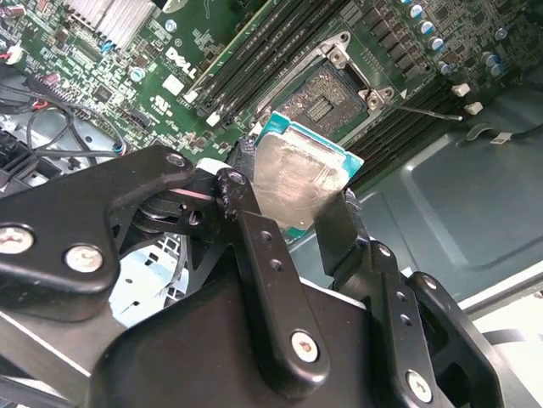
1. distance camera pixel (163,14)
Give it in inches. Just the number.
9
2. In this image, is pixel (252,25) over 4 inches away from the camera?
Yep.
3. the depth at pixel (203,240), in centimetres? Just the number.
11
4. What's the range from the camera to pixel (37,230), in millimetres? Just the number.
61
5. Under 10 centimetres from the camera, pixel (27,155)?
Nope.
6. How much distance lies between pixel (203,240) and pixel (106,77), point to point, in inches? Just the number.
8
